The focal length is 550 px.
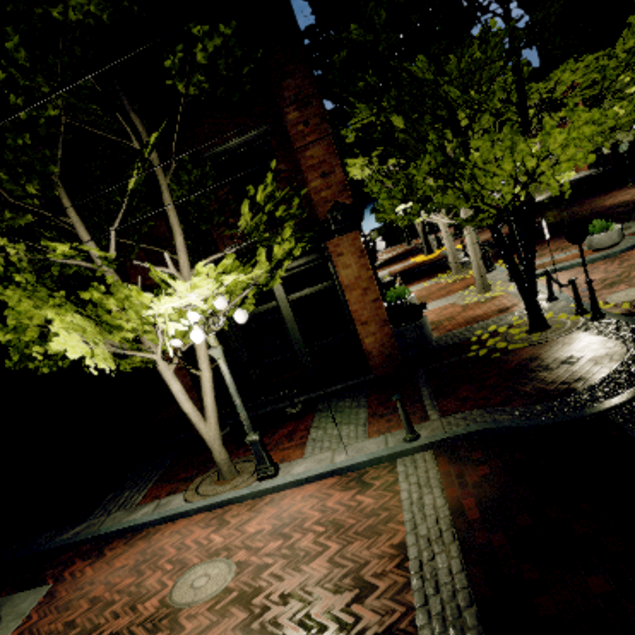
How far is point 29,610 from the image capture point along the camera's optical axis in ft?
26.7

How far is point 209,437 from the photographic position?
10235mm

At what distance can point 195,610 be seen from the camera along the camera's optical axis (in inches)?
264

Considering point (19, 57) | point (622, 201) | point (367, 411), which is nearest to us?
point (19, 57)

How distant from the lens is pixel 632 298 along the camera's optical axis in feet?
43.1

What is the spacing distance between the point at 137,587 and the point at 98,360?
3618 millimetres

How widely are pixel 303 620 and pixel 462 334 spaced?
32.9 feet

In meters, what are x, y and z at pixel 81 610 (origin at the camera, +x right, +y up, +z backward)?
(-3.63, -4.49, -7.62)

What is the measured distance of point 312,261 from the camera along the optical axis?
44.2 feet

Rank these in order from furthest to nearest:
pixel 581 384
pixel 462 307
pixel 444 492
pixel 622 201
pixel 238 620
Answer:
1. pixel 622 201
2. pixel 462 307
3. pixel 581 384
4. pixel 444 492
5. pixel 238 620

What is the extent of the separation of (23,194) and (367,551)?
7.61 metres

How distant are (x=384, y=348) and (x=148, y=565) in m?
7.48

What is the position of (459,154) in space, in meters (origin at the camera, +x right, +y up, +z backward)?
(2.59, 2.95, -11.01)

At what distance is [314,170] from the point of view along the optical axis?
1295 cm

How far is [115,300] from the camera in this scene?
28.9 feet

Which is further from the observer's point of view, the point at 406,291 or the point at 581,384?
the point at 406,291

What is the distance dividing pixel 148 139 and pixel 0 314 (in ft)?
26.3

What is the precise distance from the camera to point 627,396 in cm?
853

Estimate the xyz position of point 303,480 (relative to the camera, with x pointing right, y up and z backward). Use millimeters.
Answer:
(-268, -2886, -9310)

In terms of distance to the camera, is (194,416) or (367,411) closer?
(194,416)

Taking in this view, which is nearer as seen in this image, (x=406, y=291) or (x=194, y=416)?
(x=194, y=416)

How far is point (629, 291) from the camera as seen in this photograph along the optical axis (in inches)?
540

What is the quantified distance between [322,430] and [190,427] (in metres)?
4.81
